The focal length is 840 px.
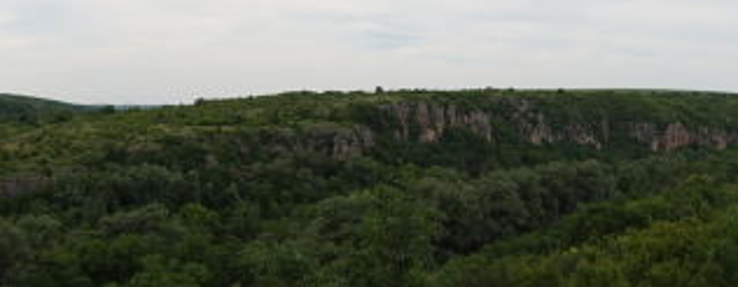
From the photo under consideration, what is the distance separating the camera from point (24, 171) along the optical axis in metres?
89.1

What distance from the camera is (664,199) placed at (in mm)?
61157

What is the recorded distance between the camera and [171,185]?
281 ft

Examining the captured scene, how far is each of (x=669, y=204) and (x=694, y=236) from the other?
29.0 m

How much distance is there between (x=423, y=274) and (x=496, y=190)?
69.1 m

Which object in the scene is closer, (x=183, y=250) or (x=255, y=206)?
(x=183, y=250)

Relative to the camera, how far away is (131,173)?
87205 mm

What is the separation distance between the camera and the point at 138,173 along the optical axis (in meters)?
86.9

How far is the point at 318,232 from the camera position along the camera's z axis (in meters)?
13.5

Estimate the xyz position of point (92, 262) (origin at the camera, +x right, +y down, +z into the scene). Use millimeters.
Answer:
(-19065, 8767, 66813)

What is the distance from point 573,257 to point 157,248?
36.2 m

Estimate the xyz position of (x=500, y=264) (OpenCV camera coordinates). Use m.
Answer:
(8.05, 7.42, 50.70)

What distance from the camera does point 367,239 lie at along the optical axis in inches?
392

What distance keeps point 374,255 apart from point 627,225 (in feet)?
170

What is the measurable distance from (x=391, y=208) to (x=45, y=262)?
61.2 m

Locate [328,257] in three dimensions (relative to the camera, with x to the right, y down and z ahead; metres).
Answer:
(-0.47, 1.51, 11.40)

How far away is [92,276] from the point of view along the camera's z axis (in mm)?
66788

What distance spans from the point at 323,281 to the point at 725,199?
56.5 m

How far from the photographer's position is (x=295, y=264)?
34.1 ft
